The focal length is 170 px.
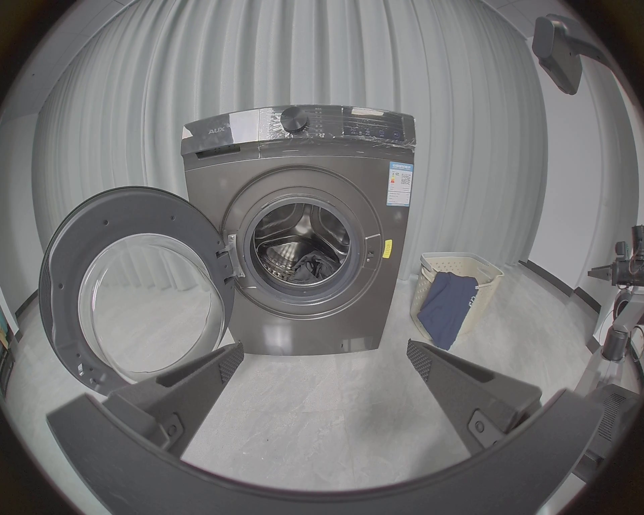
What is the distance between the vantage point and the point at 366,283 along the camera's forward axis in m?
0.52

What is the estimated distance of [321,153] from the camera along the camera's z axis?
361 mm

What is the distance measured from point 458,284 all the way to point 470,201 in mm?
927

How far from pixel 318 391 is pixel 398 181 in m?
0.72

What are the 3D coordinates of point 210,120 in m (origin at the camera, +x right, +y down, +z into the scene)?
(-0.266, -0.326, 0.306)

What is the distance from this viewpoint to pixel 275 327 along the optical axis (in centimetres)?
57.7

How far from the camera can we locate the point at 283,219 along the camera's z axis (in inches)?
28.00

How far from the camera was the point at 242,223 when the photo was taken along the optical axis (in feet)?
1.41

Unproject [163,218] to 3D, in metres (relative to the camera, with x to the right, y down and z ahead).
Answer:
(-0.300, -0.072, 0.256)

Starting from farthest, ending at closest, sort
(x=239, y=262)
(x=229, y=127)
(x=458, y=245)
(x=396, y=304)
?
(x=458, y=245) → (x=396, y=304) → (x=239, y=262) → (x=229, y=127)

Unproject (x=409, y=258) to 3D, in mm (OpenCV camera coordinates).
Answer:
(593, 18, 1106)

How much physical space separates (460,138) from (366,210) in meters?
1.07

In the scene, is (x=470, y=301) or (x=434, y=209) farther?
(x=434, y=209)

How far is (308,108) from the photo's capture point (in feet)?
1.04

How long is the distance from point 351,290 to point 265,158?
17.14 inches

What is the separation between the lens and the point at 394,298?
101.0 cm

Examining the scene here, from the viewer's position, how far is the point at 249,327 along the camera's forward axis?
22.50 inches

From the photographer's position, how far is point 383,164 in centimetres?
37.7

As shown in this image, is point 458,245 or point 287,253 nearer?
point 287,253

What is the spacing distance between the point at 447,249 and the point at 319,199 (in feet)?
3.91

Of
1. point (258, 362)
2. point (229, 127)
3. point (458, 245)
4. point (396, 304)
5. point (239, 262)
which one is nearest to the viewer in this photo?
point (229, 127)

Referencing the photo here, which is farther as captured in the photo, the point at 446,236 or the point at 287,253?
the point at 446,236

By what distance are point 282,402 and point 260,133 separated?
0.80m
